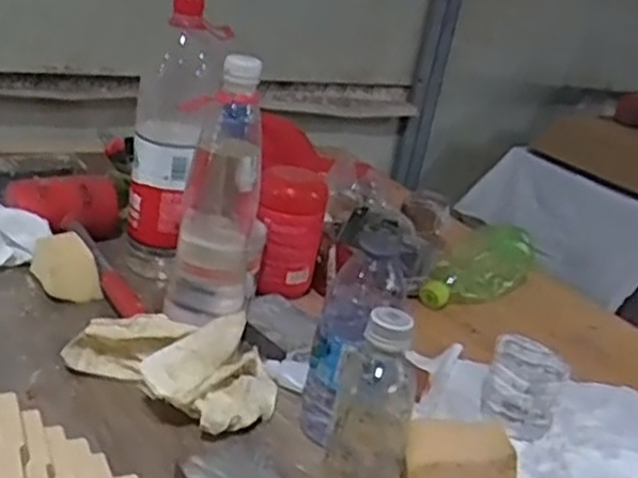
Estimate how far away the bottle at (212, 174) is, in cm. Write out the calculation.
Opposite edges: (248, 55), (198, 326)
Physical span ~ 26.7 cm
Span in the image = sqrt((248 - 198)**2 + (326 - 55)**2) = 276 px
Focal length ~ 750 px
Distance = focal length * physical span / span in the image = 750 * 26.7 / 276 = 72.6 cm
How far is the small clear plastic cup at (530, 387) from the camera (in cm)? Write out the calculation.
Opposite edges: (544, 345), (510, 436)
Physical span ~ 9.0 cm
Span in the image = sqrt((544 - 510)**2 + (436 - 345)**2) = 97 px
Distance = focal length * physical span / span in the image = 750 * 9.0 / 97 = 69.6 cm
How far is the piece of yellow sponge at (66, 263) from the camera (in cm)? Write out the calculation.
Opposite edges: (29, 269), (98, 269)
Physical span ~ 7.6 cm
Span in the image = 98 - 29 = 69 px
Distance = focal length * physical span / span in the image = 750 * 7.6 / 69 = 82.6 cm
